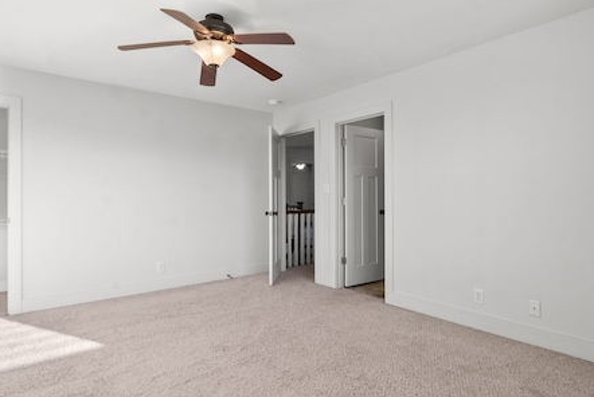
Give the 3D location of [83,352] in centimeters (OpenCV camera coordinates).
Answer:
(-153, 110, 281)

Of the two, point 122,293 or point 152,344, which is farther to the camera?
point 122,293

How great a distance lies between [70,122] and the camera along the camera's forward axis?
13.2 feet

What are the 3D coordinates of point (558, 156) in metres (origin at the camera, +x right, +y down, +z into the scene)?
(1.86, -0.30, 2.80)

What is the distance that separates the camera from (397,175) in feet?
12.8

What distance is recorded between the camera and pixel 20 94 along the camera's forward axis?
3727 millimetres

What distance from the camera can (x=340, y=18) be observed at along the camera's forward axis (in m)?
2.72

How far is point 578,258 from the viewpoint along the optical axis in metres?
2.71

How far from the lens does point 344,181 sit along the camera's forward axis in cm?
464

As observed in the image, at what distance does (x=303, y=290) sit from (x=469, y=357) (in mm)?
2163

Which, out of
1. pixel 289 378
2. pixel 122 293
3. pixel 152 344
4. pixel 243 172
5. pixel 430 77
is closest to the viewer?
pixel 289 378

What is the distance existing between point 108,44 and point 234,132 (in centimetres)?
230

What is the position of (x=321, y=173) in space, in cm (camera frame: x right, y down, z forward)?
(30, -31, 477)

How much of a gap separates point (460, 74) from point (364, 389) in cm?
264

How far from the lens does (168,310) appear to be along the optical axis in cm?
381

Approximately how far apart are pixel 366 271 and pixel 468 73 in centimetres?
261

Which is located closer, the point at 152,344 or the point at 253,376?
the point at 253,376

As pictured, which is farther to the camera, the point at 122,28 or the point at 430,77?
the point at 430,77

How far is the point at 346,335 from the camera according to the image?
3.13 m

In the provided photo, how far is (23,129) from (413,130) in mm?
3761

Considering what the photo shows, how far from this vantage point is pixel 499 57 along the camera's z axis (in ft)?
10.2

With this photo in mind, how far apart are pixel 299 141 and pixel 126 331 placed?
5.85 m

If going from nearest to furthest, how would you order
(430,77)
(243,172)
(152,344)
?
(152,344) < (430,77) < (243,172)
